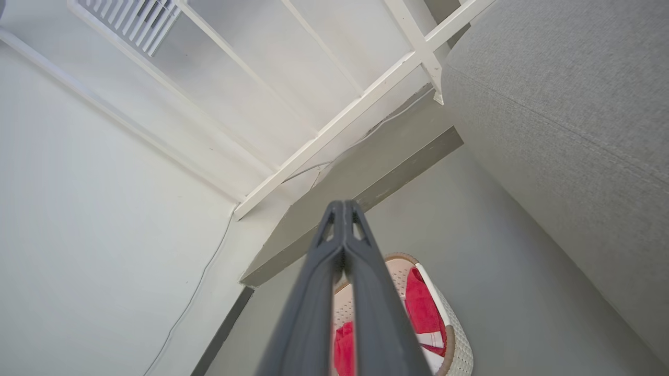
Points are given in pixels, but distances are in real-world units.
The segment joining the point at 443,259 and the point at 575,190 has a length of 37.2 cm.
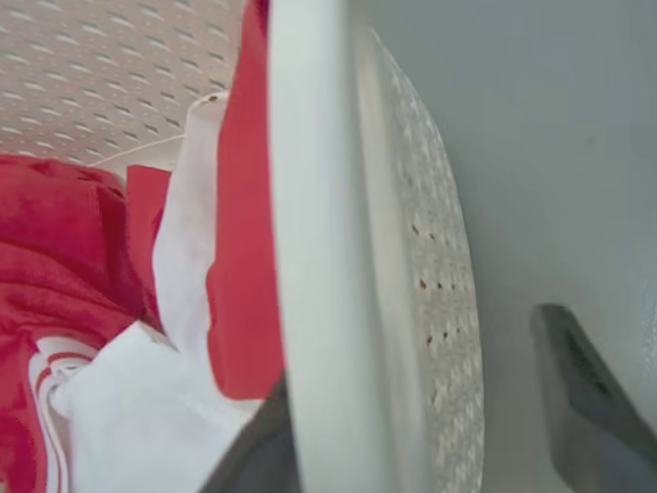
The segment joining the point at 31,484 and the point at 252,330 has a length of 11.3 cm.
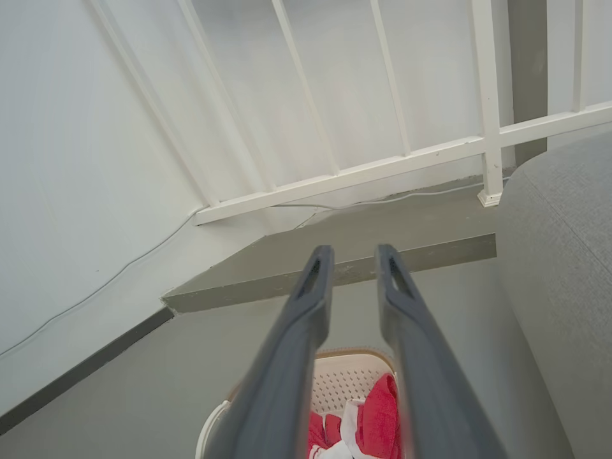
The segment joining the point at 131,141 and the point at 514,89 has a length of 107.7 cm.
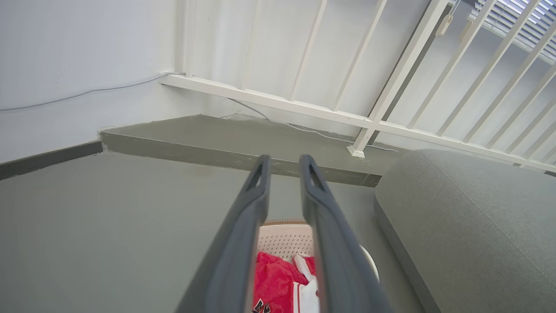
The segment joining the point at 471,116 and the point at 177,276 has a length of 141.9 cm.
